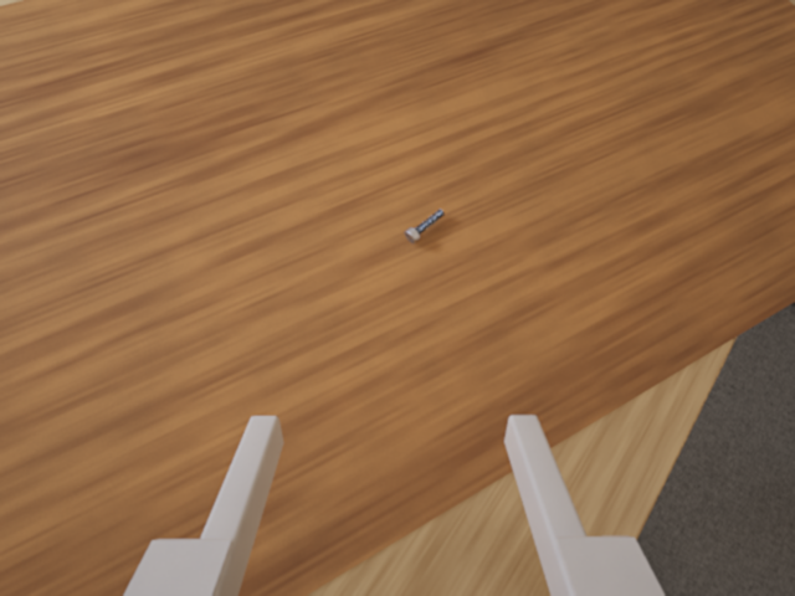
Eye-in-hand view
Query: How far should you strafe to line up with the spot at x=481, y=394?
1) right: 4.6cm 2) left: 4.6cm
Result: 1) right: 4.6cm
Query: In this image, how far are the gripper's fingertips from the bolt near x=421, y=227?
1) 5.9cm 2) 12.3cm 3) 25.6cm 4) 2.9cm
Result: 2) 12.3cm
Query: How far in the gripper's pointing direction does the spot at x=481, y=394 lie beyond the fingertips?
1) 1.8cm 2) 5.4cm 3) 1.1cm 4) 3.1cm
Result: 2) 5.4cm
Query: My hand camera: how far up or down to the spot at x=413, y=217 from my aim?
1) up: 3.8cm 2) down: 3.8cm
Result: 1) up: 3.8cm
Query: Is the spot at x=413, y=217 still farther away than 7.7cm along the line the tool tip is pointing?
1) No 2) Yes
Result: 2) Yes
Query: For the TCP to reach the spot at x=596, y=216, what translation is needed in the TCP frame?
1) left: 12.7cm, up: 3.5cm and forward: 13.7cm 2) right: 12.7cm, up: 3.5cm and forward: 13.7cm 3) left: 12.7cm, down: 3.5cm and forward: 13.7cm 4) right: 12.7cm, down: 3.5cm and forward: 13.7cm
Result: 2) right: 12.7cm, up: 3.5cm and forward: 13.7cm
